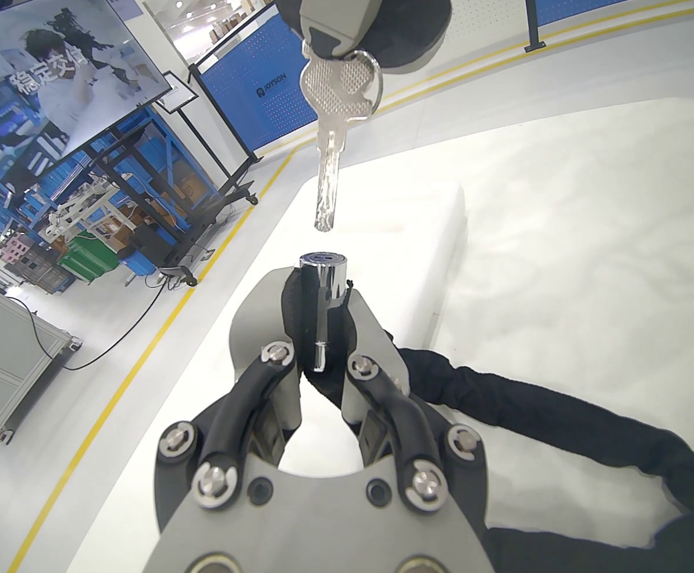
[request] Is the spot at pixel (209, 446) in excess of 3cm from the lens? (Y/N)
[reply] Y
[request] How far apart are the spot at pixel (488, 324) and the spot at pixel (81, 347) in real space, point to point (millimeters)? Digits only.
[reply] 3024
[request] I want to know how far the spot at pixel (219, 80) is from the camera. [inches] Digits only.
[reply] 108.3
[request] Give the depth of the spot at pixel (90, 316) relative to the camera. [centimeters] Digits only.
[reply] 245.6
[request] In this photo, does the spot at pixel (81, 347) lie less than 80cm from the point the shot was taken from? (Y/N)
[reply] N
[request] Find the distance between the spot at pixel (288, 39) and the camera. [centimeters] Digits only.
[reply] 235.9
